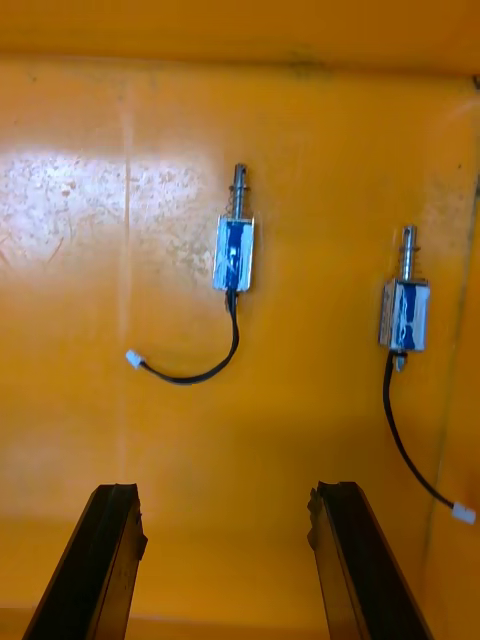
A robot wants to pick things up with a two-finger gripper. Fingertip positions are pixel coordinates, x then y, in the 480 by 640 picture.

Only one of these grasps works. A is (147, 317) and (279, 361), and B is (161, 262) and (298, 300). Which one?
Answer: B

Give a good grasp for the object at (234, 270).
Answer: [[191, 266], [275, 273]]

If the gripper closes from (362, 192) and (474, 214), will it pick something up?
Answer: No

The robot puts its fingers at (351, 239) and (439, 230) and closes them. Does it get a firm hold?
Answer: No

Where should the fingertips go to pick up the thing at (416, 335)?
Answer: [[357, 295], [443, 300]]

